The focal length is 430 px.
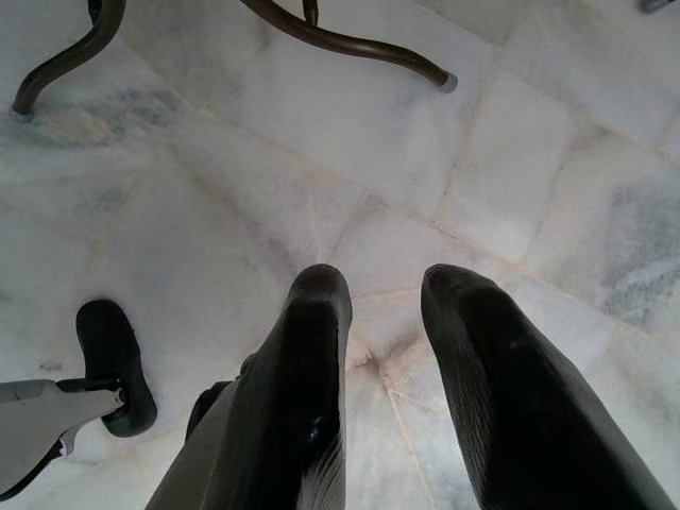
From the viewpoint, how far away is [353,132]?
0.649 metres

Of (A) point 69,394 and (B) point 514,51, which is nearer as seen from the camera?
(A) point 69,394

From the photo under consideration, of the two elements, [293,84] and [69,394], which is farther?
[293,84]

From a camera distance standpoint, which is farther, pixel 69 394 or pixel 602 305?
pixel 602 305

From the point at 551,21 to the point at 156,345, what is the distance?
78.5 cm

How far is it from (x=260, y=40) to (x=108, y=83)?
0.782 feet

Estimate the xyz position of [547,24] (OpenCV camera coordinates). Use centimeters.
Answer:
(32.7, -35.5, 67.4)

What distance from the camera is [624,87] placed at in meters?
0.667

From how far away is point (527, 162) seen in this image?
65.4cm

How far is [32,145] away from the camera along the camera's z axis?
636mm

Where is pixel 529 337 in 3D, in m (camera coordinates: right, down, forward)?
(0.029, 0.013, 0.066)

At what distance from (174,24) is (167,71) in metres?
0.075

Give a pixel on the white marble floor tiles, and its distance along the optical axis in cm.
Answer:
(318, 137), 64.7 cm

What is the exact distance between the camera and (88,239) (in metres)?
0.629

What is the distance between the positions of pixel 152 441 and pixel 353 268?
1.254ft

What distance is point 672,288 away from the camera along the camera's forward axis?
64.6 cm

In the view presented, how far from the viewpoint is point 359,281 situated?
63.4 centimetres

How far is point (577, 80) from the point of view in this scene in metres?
0.667
